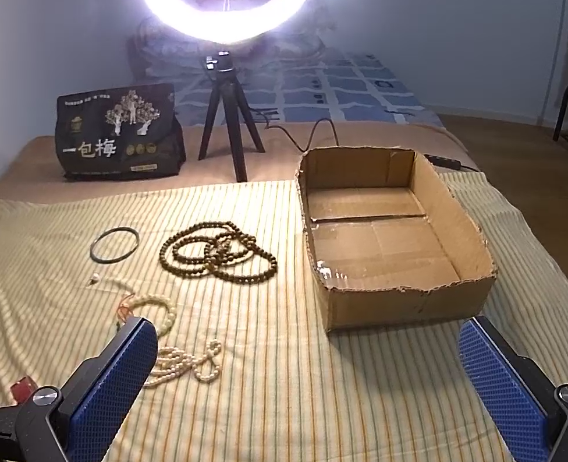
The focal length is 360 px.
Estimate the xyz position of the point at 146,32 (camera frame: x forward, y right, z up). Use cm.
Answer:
(112.3, -52.8, 73.0)

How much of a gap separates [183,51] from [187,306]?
3.742 ft

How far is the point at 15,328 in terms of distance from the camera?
0.316 meters

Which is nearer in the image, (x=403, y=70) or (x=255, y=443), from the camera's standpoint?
(x=255, y=443)

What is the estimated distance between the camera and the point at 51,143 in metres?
0.694

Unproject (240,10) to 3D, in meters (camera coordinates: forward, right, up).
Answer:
(0.446, -0.068, 0.316)

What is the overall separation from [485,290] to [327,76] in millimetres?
1059

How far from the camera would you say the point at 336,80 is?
1.121 metres

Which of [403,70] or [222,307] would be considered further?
[403,70]

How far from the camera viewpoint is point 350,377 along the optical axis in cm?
28.6

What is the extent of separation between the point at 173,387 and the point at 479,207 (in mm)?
459

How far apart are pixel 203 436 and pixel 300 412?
0.262ft

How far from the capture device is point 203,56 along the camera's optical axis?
118.8 centimetres

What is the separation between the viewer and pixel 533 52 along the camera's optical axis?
4.861 ft

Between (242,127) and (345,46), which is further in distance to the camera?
(345,46)

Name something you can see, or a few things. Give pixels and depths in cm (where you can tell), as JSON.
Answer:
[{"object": "cardboard box", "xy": [397, 229], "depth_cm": 43.3}, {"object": "pearl necklace", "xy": [187, 361]}]

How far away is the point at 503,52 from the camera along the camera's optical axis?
1523mm

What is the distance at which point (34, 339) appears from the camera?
30.8cm
